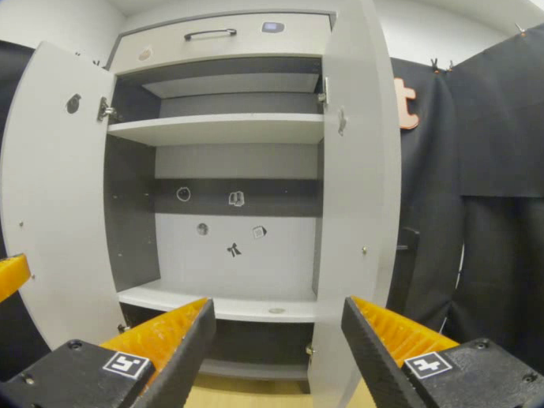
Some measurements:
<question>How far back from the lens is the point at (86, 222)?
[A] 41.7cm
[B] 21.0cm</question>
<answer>A</answer>
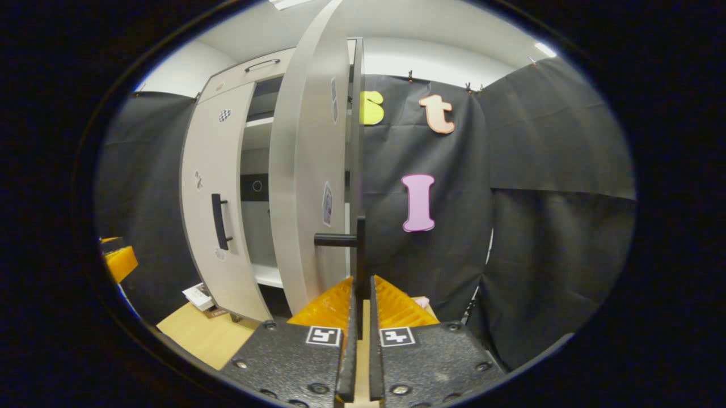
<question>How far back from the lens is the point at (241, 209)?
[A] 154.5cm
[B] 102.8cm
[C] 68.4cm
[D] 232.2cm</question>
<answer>C</answer>
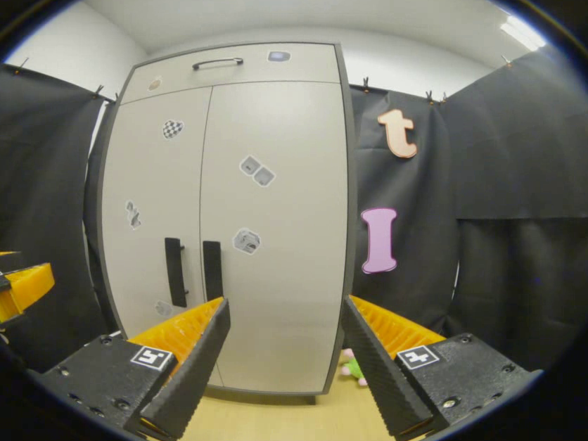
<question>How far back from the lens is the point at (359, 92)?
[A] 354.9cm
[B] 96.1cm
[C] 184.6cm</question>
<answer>B</answer>
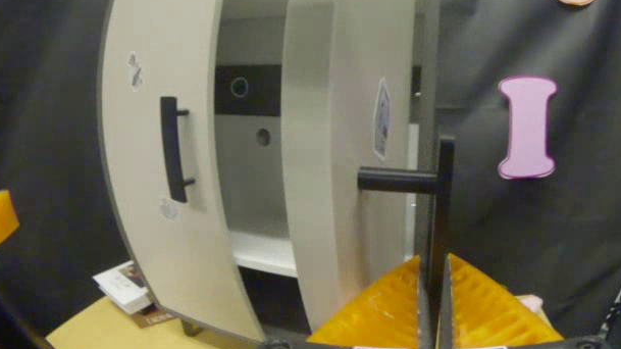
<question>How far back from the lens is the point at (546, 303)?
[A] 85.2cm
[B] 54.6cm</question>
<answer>A</answer>
